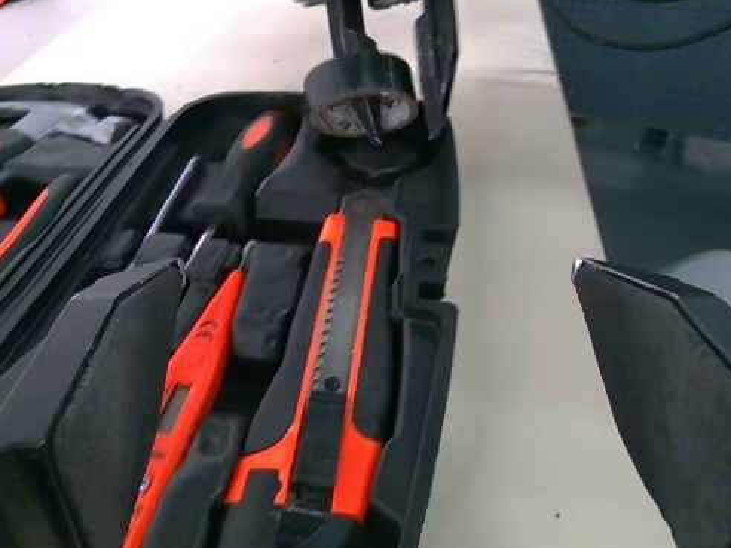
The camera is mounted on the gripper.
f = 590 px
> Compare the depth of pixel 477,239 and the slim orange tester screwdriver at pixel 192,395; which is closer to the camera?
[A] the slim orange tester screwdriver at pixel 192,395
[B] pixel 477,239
[A] the slim orange tester screwdriver at pixel 192,395
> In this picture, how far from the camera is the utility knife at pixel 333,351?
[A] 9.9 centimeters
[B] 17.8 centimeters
[B] 17.8 centimeters
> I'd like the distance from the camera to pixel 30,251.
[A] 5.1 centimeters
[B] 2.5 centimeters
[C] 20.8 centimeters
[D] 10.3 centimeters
[C] 20.8 centimeters
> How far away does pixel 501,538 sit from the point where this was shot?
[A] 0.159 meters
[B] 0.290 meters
[A] 0.159 meters
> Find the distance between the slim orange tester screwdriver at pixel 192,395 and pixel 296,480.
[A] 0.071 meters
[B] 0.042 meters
[B] 0.042 meters
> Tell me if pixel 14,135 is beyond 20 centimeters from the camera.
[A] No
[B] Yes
[B] Yes
